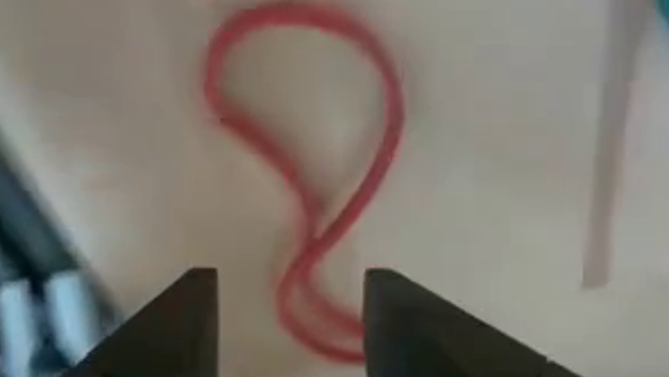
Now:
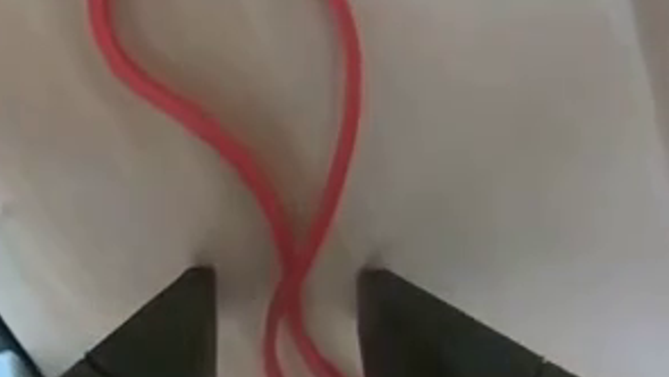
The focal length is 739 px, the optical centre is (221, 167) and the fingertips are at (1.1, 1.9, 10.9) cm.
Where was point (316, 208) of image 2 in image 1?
[341, 211]
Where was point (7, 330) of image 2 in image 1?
[75, 254]
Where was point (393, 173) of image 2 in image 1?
[401, 195]
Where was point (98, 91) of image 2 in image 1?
[192, 120]
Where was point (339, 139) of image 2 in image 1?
[369, 170]
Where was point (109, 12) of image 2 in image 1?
[215, 72]
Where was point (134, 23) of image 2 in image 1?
[234, 81]
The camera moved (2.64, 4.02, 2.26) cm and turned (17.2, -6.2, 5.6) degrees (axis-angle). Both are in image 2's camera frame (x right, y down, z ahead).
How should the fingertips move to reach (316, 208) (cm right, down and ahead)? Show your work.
Match in image 1: (341, 211)
Lens distortion: small
With the camera's turn undone = (341, 211) rotated by (-17.2, 6.2, -5.6) degrees = (452, 431)
Parallax in y = 431 - 208 = 223 px
Pixels from centre = 431 - 167 = 264 px
Depth = (focal length * move down - pixels from centre * move ahead) / parallax = (739 * 4.02 - 264 * 2.26) / 223 = (2970.78 - 596.64) / 223 = 2374.14 / 223 = 10.6 cm
Right of the camera = (x - centre x) * depth / focal length = (316 - 221) * 10.6 / 739 = 1.4 cm
Down from the camera = (y - centre y) * depth / focal length = (208 - 167) * 10.6 / 739 = 0.6 cm
From the fingertips = (right, down, depth) - fingertips = (1.4, 0.6, 10.6) - (1.1, 1.9, 10.9) = (0.3, -1.3, -0.3) cm
Between the fingers? maybe
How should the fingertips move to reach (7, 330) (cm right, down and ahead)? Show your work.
Match in image 1: (75, 254)
Lens distortion: small
With the camera's turn undone = (75, 254) rotated by (-17.2, 6.2, -5.6) degrees = (169, 503)
Parallax in y = 503 - 330 = 173 px
Pixels from centre = 503 - 167 = 336 px
Depth = (focal length * move down - pixels from centre * move ahead) / parallax = (739 * 4.02 - 336 * 2.26) / 173 = (2970.78 - 759.36) / 173 = 2211.42 / 173 = 12.8 cm
Right of the camera = (x - centre x) * depth / focal length = (7 - 221) * 12.8 / 739 = -3.7 cm
Down from the camera = (y - centre y) * depth / focal length = (330 - 167) * 12.8 / 739 = 2.8 cm
From the fingertips = (right, down, depth) - fingertips = (-3.7, 2.8, 12.8) - (1.1, 1.9, 10.9) = (-4.8, 0.9, 1.9) cm
Between the fingers? maybe
